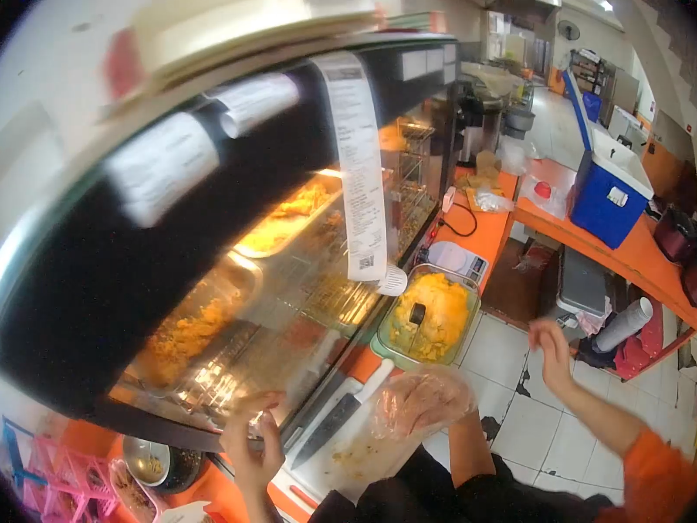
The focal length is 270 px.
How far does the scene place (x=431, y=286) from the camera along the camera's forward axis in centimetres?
71.8

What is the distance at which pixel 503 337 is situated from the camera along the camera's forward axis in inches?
55.59

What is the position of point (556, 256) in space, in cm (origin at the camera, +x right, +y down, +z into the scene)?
(131.4, -3.3, 131.0)

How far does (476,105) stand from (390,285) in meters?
0.961

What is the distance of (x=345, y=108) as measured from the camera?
8.44 inches

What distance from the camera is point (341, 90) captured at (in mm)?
204

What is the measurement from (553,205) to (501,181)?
1.127ft

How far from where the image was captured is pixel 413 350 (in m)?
0.649

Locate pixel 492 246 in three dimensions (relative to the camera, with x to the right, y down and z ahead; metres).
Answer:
(0.500, -0.053, 0.829)

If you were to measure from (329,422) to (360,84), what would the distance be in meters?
0.653

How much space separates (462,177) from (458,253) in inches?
18.70

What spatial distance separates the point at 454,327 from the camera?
629 mm

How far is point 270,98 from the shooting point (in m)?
0.150

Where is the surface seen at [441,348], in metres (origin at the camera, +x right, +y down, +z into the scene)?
(0.240, 0.225, 0.635)

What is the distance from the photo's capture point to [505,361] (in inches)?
52.91

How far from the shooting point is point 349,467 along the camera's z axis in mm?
468

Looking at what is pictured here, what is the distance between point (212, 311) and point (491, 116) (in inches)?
50.41
